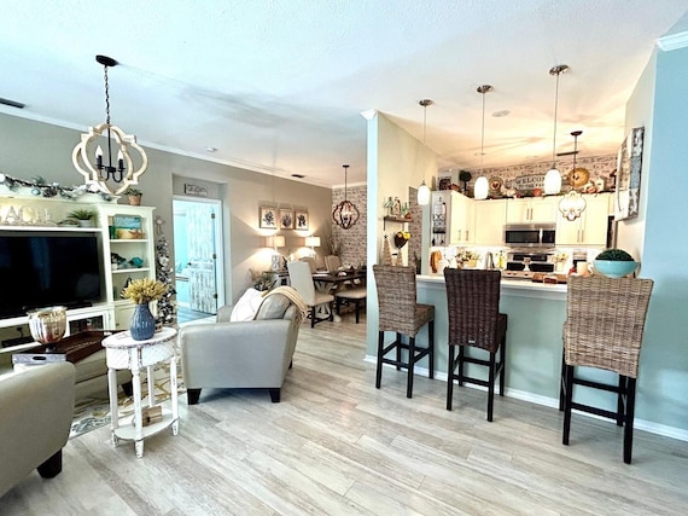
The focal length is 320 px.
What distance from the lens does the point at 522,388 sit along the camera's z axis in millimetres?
2775

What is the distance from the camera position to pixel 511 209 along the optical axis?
5631 mm

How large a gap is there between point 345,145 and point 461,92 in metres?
2.07

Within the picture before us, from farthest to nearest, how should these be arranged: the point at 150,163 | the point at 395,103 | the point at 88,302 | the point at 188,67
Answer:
the point at 150,163, the point at 88,302, the point at 395,103, the point at 188,67

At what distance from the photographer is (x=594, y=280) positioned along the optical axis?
75.6 inches

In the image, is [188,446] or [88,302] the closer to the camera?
[188,446]

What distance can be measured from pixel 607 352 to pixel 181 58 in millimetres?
3631

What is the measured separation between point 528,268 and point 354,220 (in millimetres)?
3295

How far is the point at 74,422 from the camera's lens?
8.32ft

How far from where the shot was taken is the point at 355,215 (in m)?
6.30

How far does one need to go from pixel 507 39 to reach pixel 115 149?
4783mm

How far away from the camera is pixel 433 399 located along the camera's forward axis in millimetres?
2786

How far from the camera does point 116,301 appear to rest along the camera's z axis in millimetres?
4070

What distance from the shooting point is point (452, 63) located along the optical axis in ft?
8.12

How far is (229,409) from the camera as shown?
268 cm

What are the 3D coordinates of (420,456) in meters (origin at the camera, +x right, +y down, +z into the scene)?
(0.51, 1.29, 2.05)

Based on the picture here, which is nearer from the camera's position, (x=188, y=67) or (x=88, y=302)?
(x=188, y=67)

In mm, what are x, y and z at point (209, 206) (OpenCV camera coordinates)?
(-2421, -942, 5972)

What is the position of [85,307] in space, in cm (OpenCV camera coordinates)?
(-288, 56, 373)

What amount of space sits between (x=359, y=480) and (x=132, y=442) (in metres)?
1.59

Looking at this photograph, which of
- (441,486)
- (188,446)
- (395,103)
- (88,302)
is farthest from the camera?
(88,302)

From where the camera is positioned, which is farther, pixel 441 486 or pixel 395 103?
pixel 395 103

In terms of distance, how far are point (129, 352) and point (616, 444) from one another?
329 cm
